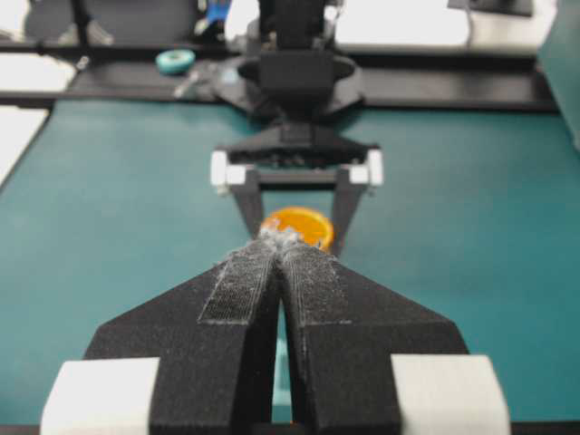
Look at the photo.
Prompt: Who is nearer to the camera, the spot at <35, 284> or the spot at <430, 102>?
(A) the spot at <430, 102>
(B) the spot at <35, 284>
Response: B

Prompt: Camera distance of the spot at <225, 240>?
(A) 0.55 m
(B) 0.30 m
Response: A

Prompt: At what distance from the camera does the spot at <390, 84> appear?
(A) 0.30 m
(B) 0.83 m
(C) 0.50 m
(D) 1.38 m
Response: B

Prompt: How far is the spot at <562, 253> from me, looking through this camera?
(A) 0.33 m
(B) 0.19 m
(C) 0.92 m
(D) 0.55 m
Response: D

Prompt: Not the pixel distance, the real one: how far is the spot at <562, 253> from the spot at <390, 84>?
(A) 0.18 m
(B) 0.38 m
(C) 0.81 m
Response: B

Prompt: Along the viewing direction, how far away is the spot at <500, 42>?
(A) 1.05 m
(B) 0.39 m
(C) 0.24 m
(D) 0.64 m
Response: A

